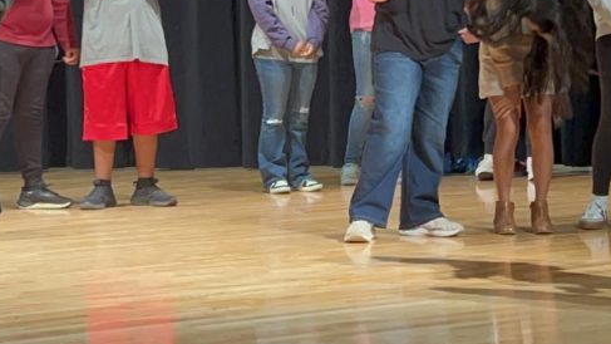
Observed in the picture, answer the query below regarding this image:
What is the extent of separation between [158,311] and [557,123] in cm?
230

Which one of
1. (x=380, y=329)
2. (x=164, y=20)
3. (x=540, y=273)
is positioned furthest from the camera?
(x=164, y=20)

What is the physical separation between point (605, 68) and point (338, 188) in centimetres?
247

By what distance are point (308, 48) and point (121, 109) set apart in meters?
1.08

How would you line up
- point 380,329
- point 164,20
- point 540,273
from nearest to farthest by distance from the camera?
point 380,329 < point 540,273 < point 164,20

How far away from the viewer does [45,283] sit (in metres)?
5.24

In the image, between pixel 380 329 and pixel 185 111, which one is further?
pixel 185 111

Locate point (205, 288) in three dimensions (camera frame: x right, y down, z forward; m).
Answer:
(-0.29, 0.33, 5.01)

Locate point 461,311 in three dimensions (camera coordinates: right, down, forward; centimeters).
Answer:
(40, 36, 441)

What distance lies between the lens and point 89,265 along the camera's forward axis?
5.65 meters

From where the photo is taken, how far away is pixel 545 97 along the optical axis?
612 centimetres

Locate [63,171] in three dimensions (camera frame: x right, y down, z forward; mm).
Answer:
(-1447, -7, 10407)

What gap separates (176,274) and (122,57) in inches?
111

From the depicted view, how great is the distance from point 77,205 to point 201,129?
249 cm

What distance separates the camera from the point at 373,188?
600 centimetres

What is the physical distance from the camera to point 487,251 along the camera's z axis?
5.73 meters

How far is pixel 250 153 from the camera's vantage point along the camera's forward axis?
1035 cm

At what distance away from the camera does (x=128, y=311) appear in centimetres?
458

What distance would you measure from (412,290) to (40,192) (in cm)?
346

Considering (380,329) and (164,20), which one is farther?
(164,20)

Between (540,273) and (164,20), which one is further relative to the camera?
(164,20)

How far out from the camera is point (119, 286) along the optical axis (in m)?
5.09

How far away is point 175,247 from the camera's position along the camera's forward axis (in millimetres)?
6112
